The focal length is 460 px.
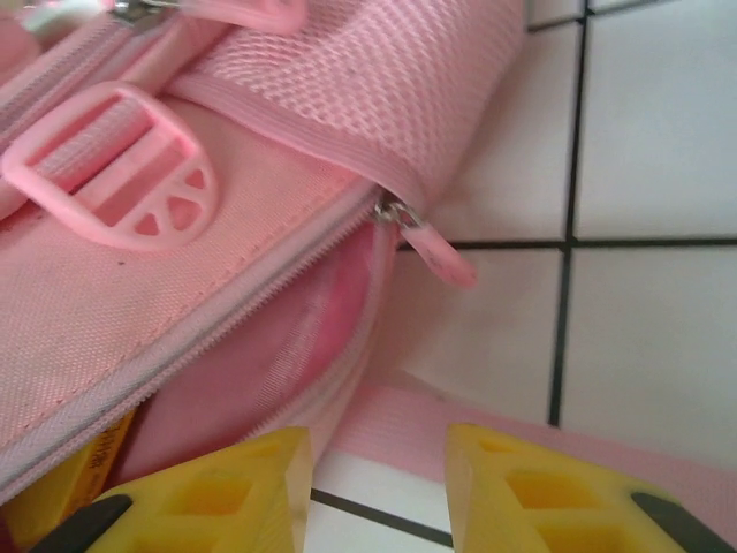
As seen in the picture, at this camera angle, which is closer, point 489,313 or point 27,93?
point 27,93

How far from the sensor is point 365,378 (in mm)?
175

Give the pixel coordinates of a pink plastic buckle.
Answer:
(115, 184)

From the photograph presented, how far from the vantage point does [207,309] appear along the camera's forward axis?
106 millimetres

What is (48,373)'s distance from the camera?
0.321 feet

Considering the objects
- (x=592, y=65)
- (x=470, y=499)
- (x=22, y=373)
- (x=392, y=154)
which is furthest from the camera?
(x=592, y=65)

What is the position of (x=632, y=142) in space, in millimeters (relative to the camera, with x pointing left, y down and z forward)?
(-91, -48, 156)

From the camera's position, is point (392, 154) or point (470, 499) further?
point (392, 154)

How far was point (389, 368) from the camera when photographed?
172 mm

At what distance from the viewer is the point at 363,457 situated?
164mm

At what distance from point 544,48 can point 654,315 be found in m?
0.12

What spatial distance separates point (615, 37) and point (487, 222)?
0.09 meters

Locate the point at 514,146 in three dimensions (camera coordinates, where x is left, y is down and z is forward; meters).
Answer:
(-0.057, -0.053, 0.178)

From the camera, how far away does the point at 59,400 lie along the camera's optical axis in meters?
0.10

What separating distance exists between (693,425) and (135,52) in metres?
0.18

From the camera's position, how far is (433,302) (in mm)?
172

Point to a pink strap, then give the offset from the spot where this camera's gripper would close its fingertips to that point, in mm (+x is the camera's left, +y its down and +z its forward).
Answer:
(392, 432), offset (-7, 20, 70)

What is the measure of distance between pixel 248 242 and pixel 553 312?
0.329 ft

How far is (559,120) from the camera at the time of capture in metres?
0.17
